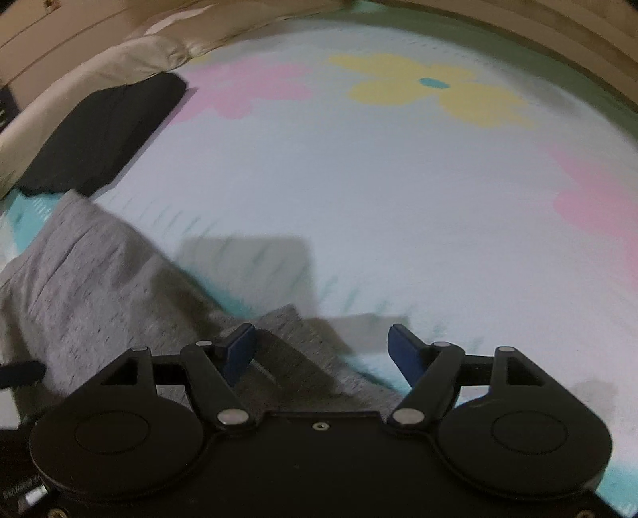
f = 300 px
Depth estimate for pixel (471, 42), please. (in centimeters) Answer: 51.5
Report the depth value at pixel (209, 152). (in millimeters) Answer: 277
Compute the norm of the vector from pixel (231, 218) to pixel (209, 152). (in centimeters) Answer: 10.5
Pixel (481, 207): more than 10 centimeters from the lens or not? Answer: Yes
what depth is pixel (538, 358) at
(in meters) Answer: 0.155
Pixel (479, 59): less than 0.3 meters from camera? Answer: No
